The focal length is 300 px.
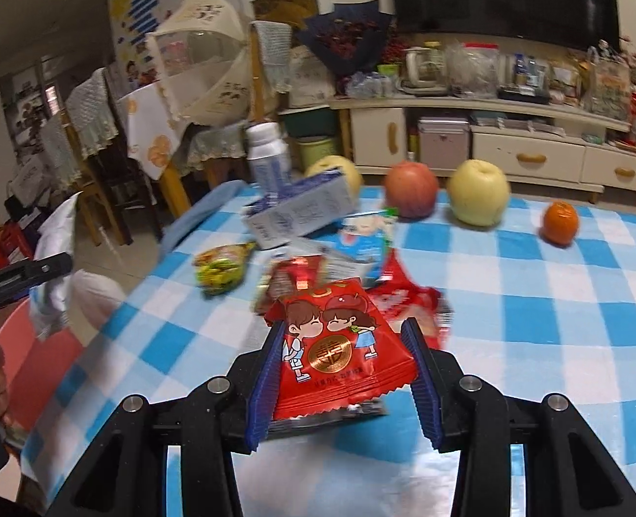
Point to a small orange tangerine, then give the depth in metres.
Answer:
[560,222], 0.260 metres

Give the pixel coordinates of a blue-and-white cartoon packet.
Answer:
(367,231)

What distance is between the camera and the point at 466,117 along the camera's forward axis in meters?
1.112

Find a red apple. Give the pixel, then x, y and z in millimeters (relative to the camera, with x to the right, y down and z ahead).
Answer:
(411, 189), at (111, -83, 344)

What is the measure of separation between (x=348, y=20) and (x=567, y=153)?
120.1cm

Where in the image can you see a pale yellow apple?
[478, 192]

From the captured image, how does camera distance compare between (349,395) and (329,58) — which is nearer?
(349,395)

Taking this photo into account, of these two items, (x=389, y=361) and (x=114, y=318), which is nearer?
(x=389, y=361)

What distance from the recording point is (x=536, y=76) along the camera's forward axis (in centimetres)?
94.2

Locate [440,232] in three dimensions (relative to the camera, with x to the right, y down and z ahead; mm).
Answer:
(146, -31, 341)

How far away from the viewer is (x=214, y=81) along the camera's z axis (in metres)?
1.254

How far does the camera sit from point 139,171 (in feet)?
4.097

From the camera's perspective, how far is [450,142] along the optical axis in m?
1.126

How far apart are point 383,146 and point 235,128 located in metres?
0.706

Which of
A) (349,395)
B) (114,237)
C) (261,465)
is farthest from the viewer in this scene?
(114,237)

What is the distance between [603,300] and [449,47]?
4.108ft

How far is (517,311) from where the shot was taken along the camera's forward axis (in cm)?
22.7

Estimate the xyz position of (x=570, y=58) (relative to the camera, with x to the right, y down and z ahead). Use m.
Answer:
(1.190, -0.977, 0.818)

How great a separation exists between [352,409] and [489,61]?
4.324 ft

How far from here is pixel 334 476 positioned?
0.160 m

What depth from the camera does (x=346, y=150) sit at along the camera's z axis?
1424mm
